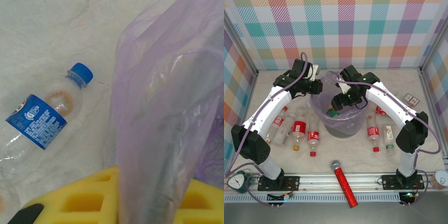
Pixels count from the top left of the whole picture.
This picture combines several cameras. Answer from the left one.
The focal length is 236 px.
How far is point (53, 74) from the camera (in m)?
0.331
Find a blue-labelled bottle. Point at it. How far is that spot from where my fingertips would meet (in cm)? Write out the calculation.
Where the fingertips would meet: pixel (134, 178), depth ≈ 9.3 cm
Blue-labelled bottle: pixel (43, 122), depth ≈ 26.0 cm
Ahead = object depth - fingertip depth = 26.0 - 9.3 = 16.7 cm
Right of the fingertips ≈ -10.0 cm
Down from the fingertips ≈ 0.1 cm
Total distance = √(ahead² + right² + down²) = √(16.7² + (-10.0)² + 0.1²) = 19.5 cm
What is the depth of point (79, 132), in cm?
32.1
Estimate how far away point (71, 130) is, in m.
0.319
